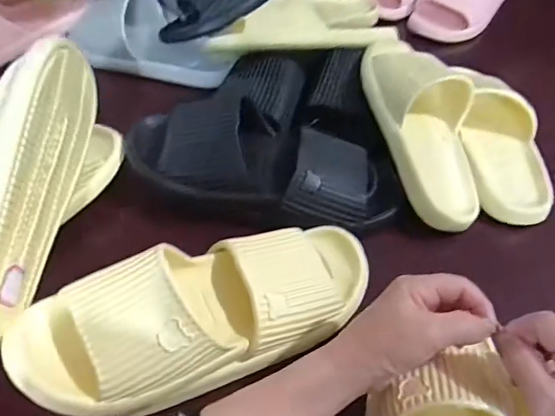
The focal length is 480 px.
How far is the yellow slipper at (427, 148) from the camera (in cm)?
51.9
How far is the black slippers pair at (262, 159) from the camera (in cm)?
50.2
